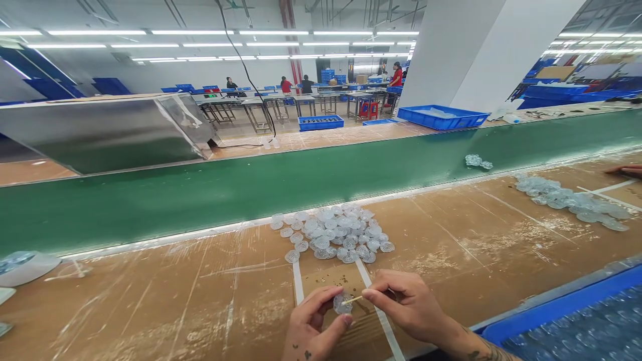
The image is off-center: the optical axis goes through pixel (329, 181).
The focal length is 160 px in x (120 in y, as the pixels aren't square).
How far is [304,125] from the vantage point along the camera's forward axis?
2.05m

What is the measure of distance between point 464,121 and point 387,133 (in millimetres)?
625

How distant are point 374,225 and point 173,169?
1056 mm

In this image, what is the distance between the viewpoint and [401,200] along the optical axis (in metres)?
0.58

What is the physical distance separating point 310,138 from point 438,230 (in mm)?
1015

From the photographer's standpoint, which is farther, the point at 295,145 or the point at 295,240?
the point at 295,145

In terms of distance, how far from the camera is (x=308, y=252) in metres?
0.42

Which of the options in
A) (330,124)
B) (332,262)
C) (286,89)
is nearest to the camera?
(332,262)

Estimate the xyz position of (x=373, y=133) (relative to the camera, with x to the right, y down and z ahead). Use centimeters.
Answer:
(33.1, -47.5, 118.2)

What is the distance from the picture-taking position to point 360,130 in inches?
49.83

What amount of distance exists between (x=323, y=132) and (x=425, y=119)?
2.865 feet

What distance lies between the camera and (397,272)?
23.9cm

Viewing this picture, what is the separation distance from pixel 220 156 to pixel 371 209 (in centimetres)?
102.3

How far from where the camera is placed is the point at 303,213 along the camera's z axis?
495 millimetres

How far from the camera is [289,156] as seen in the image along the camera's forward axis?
3.239 feet

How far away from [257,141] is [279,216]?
36.72 inches

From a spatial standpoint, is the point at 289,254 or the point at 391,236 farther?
the point at 391,236

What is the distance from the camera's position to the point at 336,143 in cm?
106.7

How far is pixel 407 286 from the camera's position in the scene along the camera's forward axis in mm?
209

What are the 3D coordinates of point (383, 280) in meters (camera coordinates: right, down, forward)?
(0.076, 0.185, 0.222)

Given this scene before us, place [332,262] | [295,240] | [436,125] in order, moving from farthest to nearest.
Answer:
[436,125] → [295,240] → [332,262]

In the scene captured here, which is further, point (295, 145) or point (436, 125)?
point (436, 125)

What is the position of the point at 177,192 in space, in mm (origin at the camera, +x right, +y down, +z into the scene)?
(-731, 69, 751)
